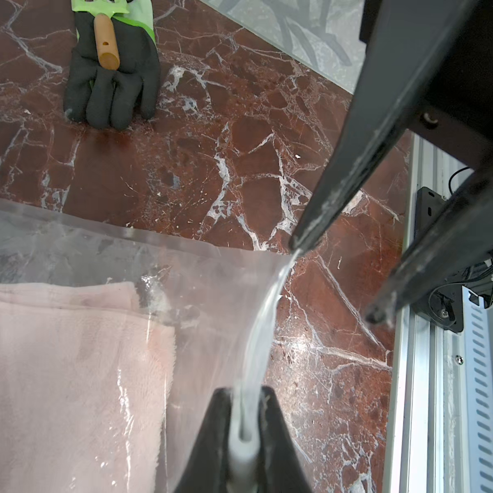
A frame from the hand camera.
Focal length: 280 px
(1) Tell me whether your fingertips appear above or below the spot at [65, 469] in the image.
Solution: above
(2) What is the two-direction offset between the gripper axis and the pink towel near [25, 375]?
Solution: left: 13.9cm / down: 6.0cm
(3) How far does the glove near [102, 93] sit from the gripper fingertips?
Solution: 33.1cm
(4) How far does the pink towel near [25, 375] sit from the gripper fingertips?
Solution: 16.2cm
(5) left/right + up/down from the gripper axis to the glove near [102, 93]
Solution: left: 15.6cm / up: 9.0cm
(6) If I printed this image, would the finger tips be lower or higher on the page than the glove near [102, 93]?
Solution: lower
